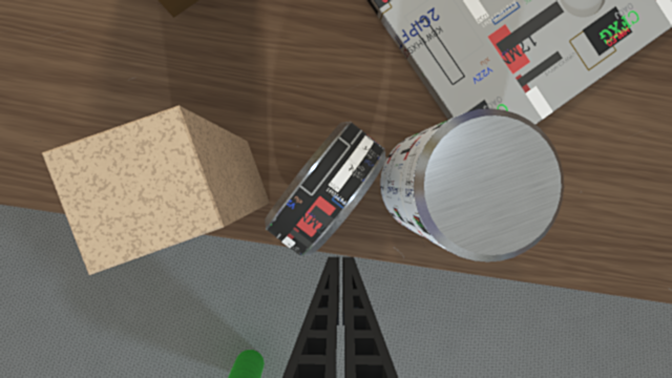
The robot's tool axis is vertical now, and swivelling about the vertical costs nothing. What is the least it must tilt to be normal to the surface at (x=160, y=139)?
0°
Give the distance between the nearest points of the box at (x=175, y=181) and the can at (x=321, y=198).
0.7 centimetres
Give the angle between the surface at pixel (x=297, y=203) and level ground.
21°
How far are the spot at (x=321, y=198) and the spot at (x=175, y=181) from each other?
8.2 centimetres
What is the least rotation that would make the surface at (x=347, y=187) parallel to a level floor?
10°
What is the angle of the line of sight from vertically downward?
3°
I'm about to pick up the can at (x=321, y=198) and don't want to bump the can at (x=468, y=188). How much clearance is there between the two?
0.7 centimetres
